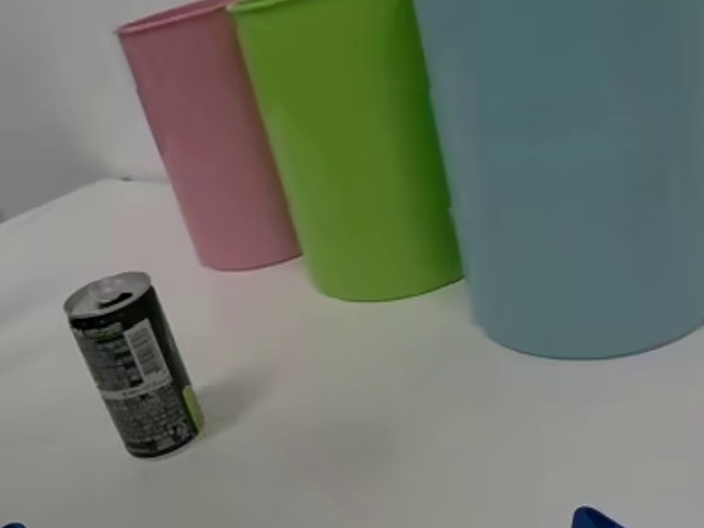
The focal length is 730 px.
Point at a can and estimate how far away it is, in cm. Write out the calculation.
Location: (138, 367)
Opposite edges: (101, 278), (168, 453)
Apparent size = sqrt((168 - 101)**2 + (453 - 278)**2) = 187 px
Actual size ~ 11.2 cm
Depth = focal length * actual size / apparent size = 730 * 11.2 / 187 = 43.7 cm
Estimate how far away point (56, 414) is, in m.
0.52
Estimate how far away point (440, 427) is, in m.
0.40
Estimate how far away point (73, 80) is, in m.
1.04
